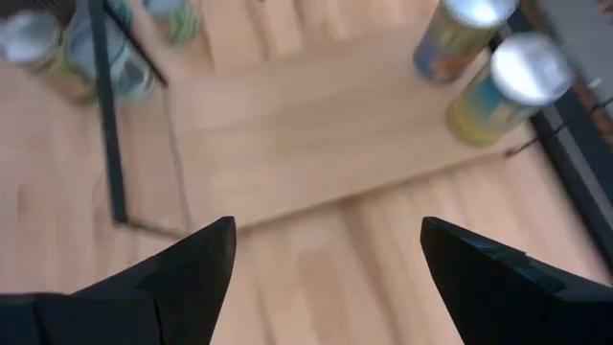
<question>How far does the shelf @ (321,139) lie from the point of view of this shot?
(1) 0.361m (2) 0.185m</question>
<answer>1</answer>
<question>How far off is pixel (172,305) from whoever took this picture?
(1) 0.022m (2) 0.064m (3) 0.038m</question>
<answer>2</answer>
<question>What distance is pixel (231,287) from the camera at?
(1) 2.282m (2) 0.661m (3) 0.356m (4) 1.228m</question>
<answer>3</answer>
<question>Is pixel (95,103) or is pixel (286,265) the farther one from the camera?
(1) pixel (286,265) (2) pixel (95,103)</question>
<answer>2</answer>
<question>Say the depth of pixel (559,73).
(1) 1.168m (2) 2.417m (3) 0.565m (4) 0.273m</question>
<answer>4</answer>
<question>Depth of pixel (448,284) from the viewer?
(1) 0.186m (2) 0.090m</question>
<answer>2</answer>
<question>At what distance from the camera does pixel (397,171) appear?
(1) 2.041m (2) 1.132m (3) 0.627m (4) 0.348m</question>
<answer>4</answer>
